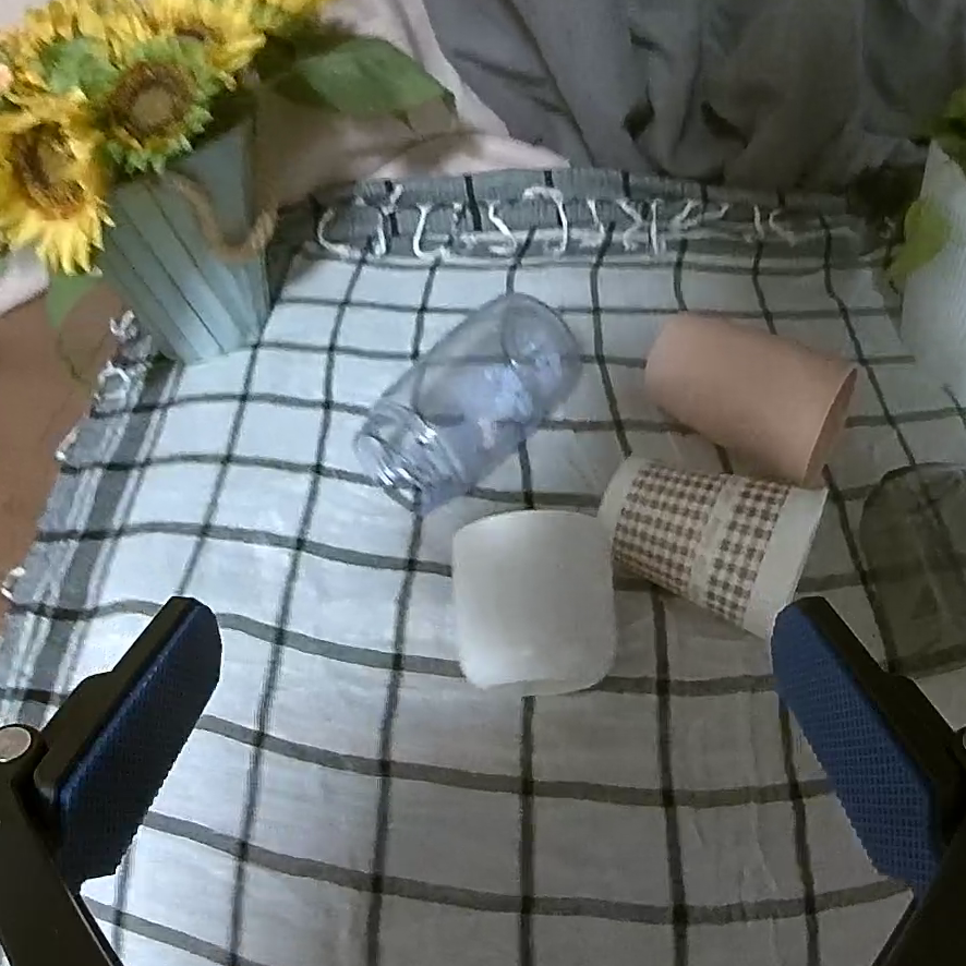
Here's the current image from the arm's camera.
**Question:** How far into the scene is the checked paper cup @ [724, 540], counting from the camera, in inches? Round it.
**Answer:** 10

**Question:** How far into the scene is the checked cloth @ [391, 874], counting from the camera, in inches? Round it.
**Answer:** 9

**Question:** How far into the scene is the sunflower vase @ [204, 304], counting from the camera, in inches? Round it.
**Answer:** 16

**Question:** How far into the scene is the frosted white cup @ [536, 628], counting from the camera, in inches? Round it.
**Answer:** 9

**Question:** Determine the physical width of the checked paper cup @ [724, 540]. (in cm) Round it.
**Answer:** 5

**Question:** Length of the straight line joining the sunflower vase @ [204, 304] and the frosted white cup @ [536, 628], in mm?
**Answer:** 311

